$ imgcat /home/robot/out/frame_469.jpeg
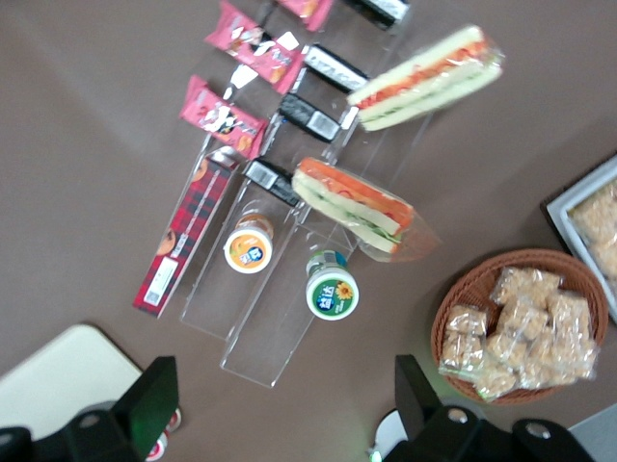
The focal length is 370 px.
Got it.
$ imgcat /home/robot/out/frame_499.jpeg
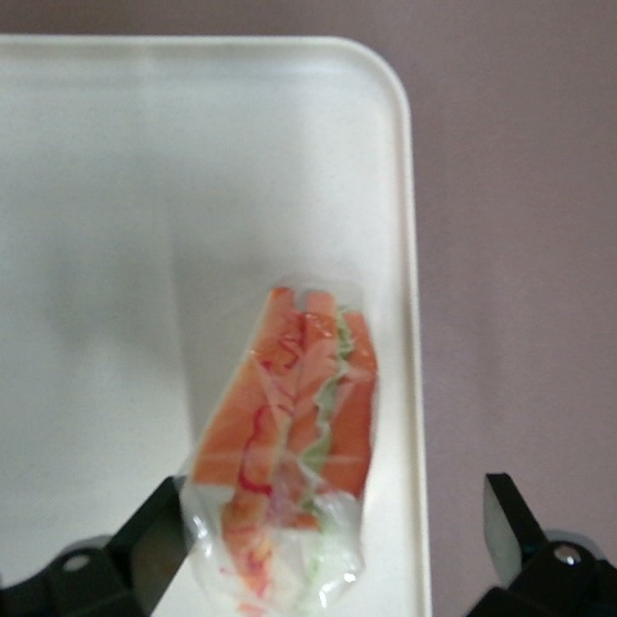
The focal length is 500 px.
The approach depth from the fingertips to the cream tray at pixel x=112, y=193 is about 0.071 m.
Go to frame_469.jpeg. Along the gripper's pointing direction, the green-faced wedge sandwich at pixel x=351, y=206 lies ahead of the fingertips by 0.232 m.
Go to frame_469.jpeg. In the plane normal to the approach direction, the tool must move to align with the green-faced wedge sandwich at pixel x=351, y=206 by 0.048 m to the right and 0.050 m up.
